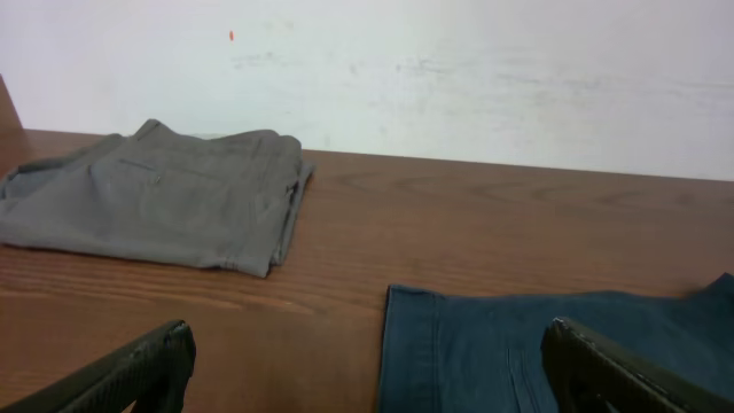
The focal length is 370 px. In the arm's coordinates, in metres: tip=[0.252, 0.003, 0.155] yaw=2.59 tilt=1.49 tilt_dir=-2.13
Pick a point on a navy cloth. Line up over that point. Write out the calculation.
Navy cloth: pixel (462, 366)
Spot straight below the gripper: below the image
Offset right in the image ≈ 0.088 m
Offset up in the image ≈ 0.116 m
Image right, in the arm's axes = (cos(yaw), sin(yaw)) = (cos(2.59), sin(2.59)) = (-0.852, 0.524)
Image up, in the arm's axes = (-sin(yaw), cos(yaw)) = (-0.524, -0.852)
Move = offset right × image right + offset up × image up = 0.088 × (-0.852, 0.524) + 0.116 × (-0.524, -0.852) = (-0.136, -0.053) m
Target = tip + move = (0.252, 0.003) + (-0.136, -0.053) = (0.116, -0.050) m
Distance to move = √((-0.136)² + (-0.053)²) = 0.146 m
Lined up before the move (within 0.02 m)? 0.146 ≥ 0.02, so no
